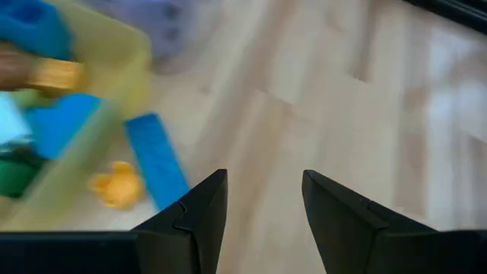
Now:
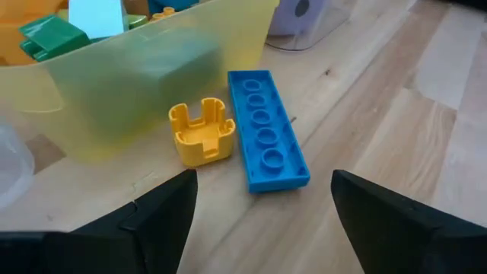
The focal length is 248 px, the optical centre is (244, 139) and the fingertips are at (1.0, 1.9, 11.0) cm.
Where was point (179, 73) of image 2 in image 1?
[90, 153]
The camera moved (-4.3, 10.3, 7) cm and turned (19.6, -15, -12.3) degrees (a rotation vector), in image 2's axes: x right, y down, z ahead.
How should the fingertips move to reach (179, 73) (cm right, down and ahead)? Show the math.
Match in image 1: (90, 153)
Lens distortion: small
Without the rotation = (90, 153) rotated by (-19.6, 15, 12.3) degrees = (155, 210)
Disparity in y = 210 - 73 = 137 px
Pixels from centre = 210 - 139 = 71 px
Depth = (focal length * move down - pixels from centre * move ahead) / disparity = (248 * 10.3 - 71 * 7) / 137 = (2554.4 - 497) / 137 = 2057.4 / 137 = 15.0 cm
Right of the camera = (x - centre x) * depth / focal length = (179 - 244) * 15.0 / 248 = -3.9 cm
Down from the camera = (y - centre y) * depth / focal length = (73 - 139) * 15.0 / 248 = -4.0 cm
Offset = (right, down, depth) - fingertips = (-3.9, -4.0, 15.0) - (1.0, 1.9, 11.0) = (-4.9, -5.9, 4.0) cm
Between the fingers? no
